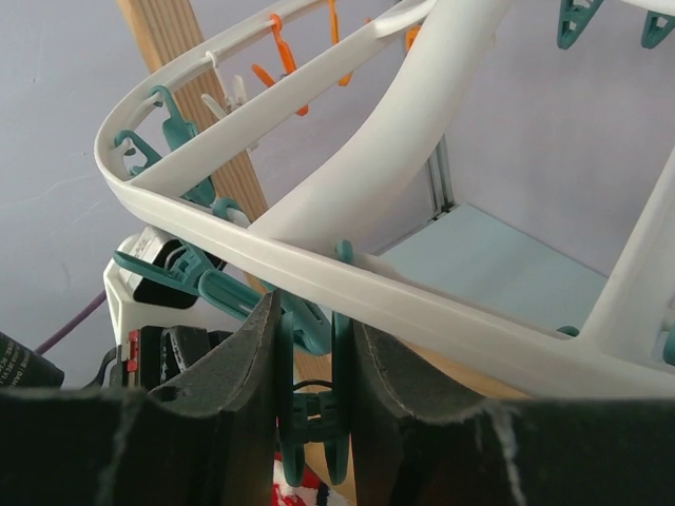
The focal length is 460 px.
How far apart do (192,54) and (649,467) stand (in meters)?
0.325

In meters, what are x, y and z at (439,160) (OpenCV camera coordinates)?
(0.182, -0.166, 0.823)

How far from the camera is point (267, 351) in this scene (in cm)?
10.0

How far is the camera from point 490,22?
17.9 cm

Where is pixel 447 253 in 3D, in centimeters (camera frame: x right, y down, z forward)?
(18.0, 0.1, 75.5)

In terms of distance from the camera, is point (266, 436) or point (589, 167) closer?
point (266, 436)

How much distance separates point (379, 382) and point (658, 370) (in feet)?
0.180

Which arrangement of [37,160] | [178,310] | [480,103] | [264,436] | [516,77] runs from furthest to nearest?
[480,103] > [516,77] > [37,160] > [178,310] > [264,436]

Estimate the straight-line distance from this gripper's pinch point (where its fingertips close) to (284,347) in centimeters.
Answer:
3.3

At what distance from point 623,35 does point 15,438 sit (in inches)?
21.85

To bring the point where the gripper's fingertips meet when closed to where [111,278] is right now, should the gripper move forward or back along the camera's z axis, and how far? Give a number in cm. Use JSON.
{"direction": "forward", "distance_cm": 8.6}

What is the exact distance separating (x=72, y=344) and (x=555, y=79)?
2.455 ft

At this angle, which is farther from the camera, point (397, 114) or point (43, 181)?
point (43, 181)

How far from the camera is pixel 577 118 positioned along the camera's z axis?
21.25 inches

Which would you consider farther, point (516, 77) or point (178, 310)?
point (516, 77)

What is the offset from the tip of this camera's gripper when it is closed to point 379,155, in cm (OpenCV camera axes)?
(2.2, -5.0, 0.8)

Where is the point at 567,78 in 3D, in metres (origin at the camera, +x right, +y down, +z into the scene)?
(0.261, -0.198, 0.522)

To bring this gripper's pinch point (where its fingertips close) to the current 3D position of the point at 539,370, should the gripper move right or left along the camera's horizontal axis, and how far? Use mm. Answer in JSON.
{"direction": "right", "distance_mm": 49}

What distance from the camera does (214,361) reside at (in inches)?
3.56

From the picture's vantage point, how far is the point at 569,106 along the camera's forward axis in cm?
54.1

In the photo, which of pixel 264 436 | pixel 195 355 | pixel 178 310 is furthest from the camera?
pixel 178 310

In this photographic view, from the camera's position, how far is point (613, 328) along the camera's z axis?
9.9 centimetres

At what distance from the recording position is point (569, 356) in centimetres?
9.2

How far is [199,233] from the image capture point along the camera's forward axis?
15.1cm

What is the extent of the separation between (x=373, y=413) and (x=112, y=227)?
2.041 feet

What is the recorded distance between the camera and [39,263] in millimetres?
589

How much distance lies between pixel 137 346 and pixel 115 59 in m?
0.447
